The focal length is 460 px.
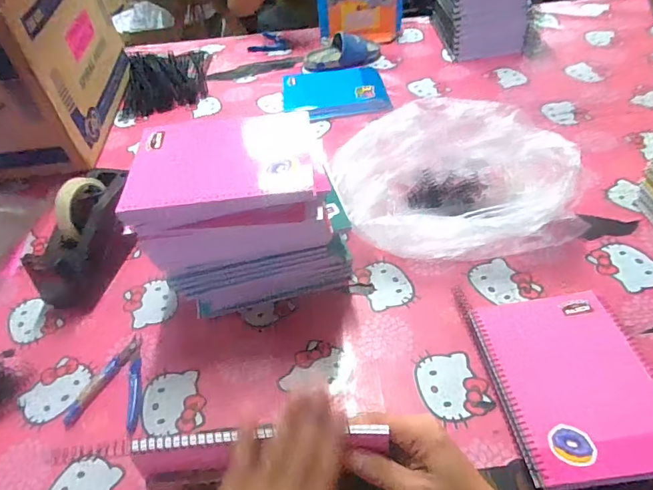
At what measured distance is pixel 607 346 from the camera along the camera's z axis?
521 mm

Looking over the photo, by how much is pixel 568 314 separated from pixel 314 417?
1.217ft

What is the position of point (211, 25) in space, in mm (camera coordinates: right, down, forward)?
(-634, -1207, 2504)

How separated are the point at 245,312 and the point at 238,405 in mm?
129

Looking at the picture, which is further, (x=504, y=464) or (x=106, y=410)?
(x=106, y=410)

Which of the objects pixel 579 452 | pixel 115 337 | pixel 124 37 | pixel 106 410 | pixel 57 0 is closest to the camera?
pixel 579 452

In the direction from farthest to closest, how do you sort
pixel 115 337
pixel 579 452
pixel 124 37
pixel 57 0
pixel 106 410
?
pixel 124 37
pixel 57 0
pixel 115 337
pixel 106 410
pixel 579 452

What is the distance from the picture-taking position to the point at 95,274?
644 mm

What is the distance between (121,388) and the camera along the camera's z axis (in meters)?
0.540

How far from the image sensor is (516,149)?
64.2 centimetres

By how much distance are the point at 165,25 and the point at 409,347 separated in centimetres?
240.7

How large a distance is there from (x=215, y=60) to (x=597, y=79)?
33.82 inches

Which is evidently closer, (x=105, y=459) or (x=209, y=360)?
(x=105, y=459)

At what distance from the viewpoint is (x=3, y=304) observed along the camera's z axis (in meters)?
0.652

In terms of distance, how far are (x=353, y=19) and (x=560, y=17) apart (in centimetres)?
51.0

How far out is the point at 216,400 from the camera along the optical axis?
0.531 m

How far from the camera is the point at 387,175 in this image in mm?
664

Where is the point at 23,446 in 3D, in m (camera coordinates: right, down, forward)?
(-0.344, 0.228, 0.505)

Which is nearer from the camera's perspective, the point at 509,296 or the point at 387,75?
the point at 509,296

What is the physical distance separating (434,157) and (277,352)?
0.377 metres

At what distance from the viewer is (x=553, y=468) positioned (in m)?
0.436

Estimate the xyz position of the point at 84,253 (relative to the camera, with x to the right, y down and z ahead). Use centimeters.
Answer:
(-34.0, 1.2, 62.9)

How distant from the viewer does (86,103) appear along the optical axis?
872mm
